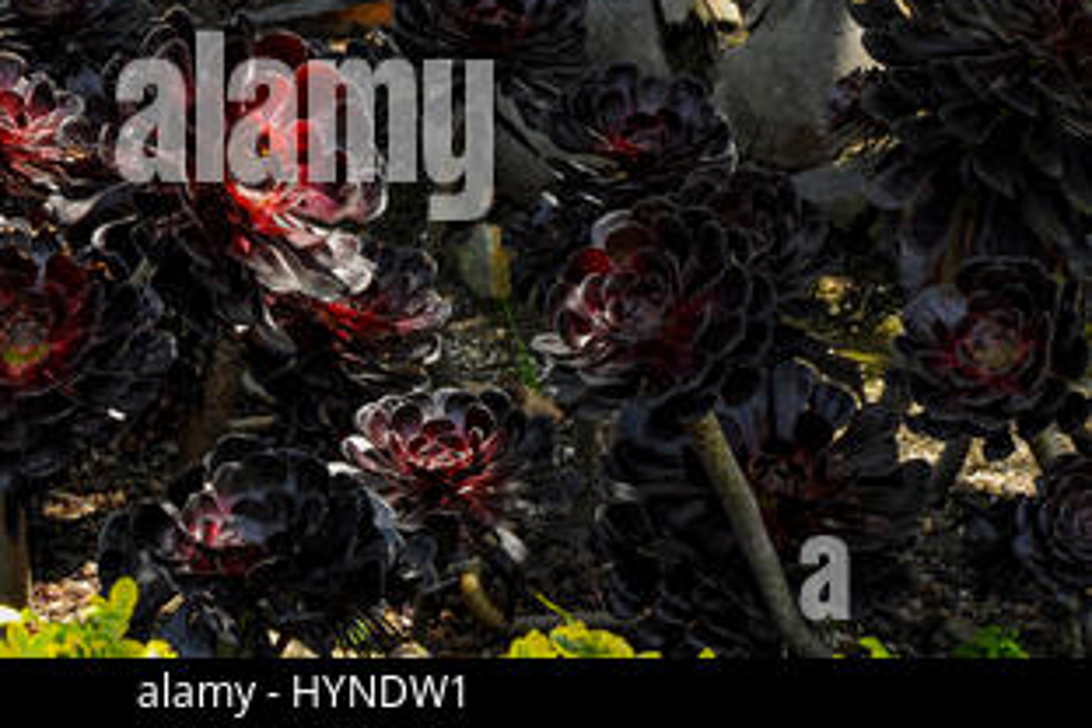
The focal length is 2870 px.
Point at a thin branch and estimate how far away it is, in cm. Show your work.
Position in the image: (754, 537)
Endpoints: (701, 418), (810, 656)
Size in the image = sqrt((810 - 701)^2 + (656 - 418)^2) = 262 px
True size ≈ 17.2 cm
Depth = focal length * true size / size in the image = 2870 * 17.2 / 262 = 188.4 cm
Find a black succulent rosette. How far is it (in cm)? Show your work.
Position in the image: (792, 495)
Endpoints: (614, 568), (925, 463)
Size in the image = sqrt((925 - 614)^2 + (568 - 463)^2) = 328 px
True size ≈ 22.6 cm
Depth = focal length * true size / size in the image = 2870 * 22.6 / 328 = 197.8 cm
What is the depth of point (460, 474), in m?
2.058
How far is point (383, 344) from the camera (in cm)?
205.4
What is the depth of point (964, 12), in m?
1.989
